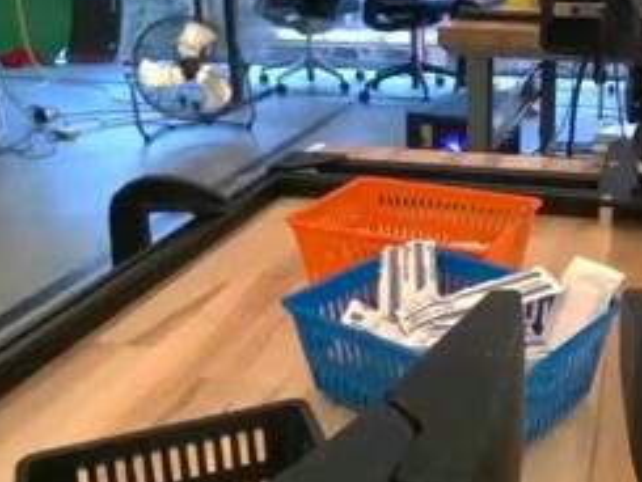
From the lens, the spot at pixel column 106, row 333 is about 60.4 cm away.
From the lens, the spot at pixel column 362, row 3 is about 419.5 cm away.
From the lens, the spot at pixel column 386, row 341 is about 43.6 cm away.
From the lens, the spot at pixel column 496, row 354 is about 8.4 cm away.
From the lens, the spot at pixel column 520, row 336 is about 9.5 cm away.
